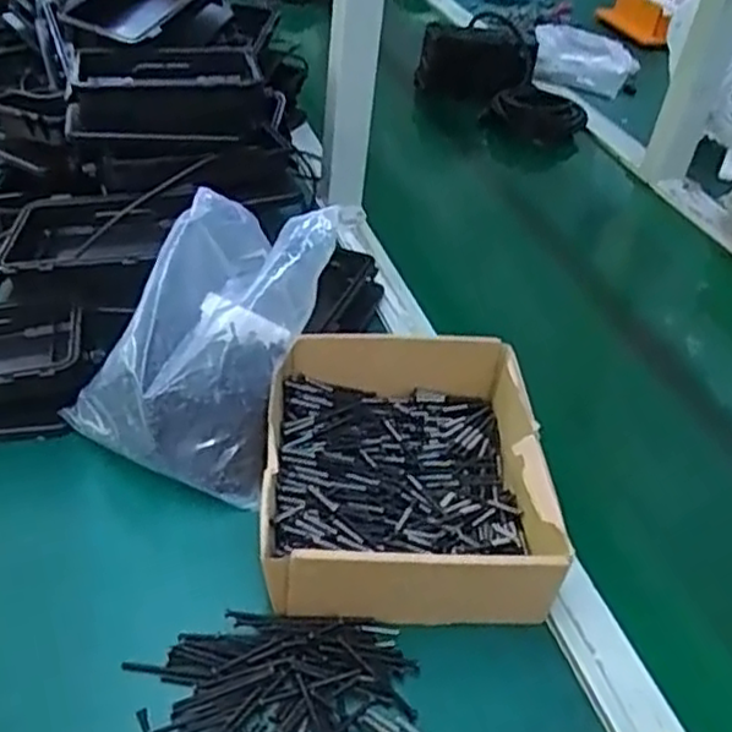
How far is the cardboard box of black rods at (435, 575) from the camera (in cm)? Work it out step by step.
Edges: (259, 543), (572, 545)
True span ~ 22.2 cm
Span in the image = sqrt((572 - 259)**2 + (545 - 543)**2) = 313 px
Focal length ~ 820 px
Distance = focal length * true span / span in the image = 820 * 22.2 / 313 = 58.2 cm
